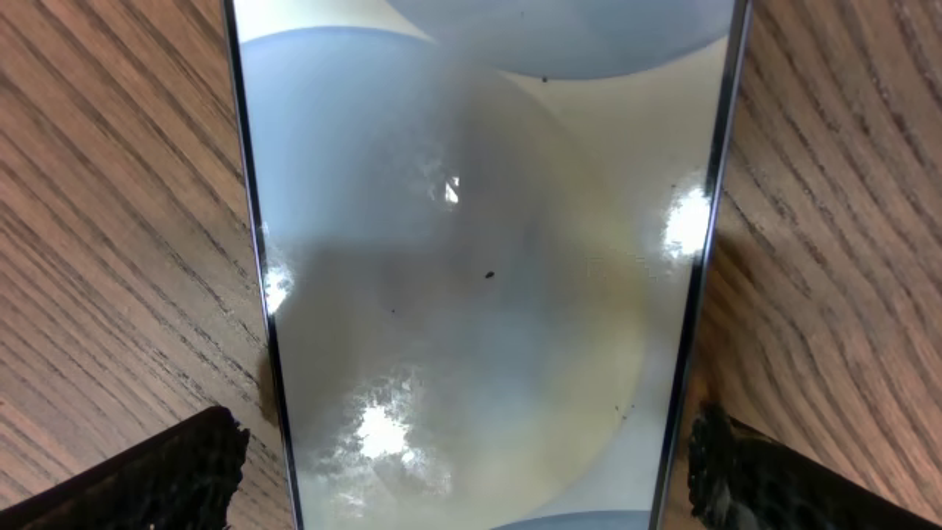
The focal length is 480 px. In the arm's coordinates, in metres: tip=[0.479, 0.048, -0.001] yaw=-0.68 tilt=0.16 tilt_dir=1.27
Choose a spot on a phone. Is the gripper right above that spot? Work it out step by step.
Phone: at (486, 139)
Going straight down, the gripper lands at: (467, 434)
Offset right in the picture ≈ 0.003 m
Offset up in the picture ≈ 0.057 m
Picture right, in the arm's axes = (cos(yaw), sin(yaw)) = (cos(-0.68), sin(-0.68)) = (0.778, -0.629)
Picture up, in the arm's axes = (-sin(yaw), cos(yaw)) = (0.629, 0.778)
Move = offset right · picture right + offset up · picture up = 0.003 · (0.778, -0.629) + 0.057 · (0.629, 0.778) = (0.038, 0.042) m
Target = tip + move = (0.479, 0.048) + (0.038, 0.042) = (0.517, 0.090) m
Length of the move = √(0.038² + 0.042²) = 0.057 m
Lined up (within 0.02 m)? 0.057 ≥ 0.02, so no
